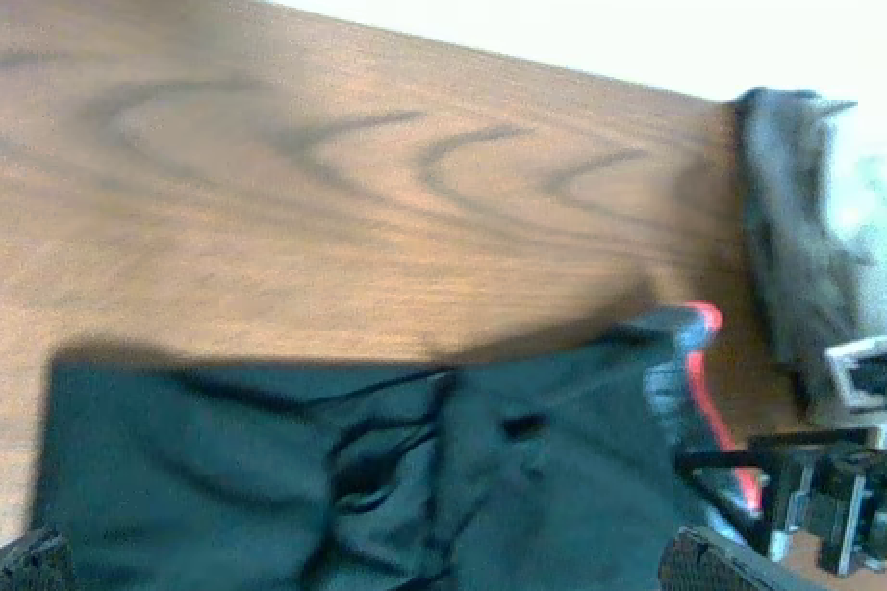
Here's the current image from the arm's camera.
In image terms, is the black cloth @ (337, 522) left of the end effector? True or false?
true
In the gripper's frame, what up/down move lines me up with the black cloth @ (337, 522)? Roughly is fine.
down by 18 centimetres
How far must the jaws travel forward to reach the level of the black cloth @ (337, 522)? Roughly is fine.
about 21 centimetres
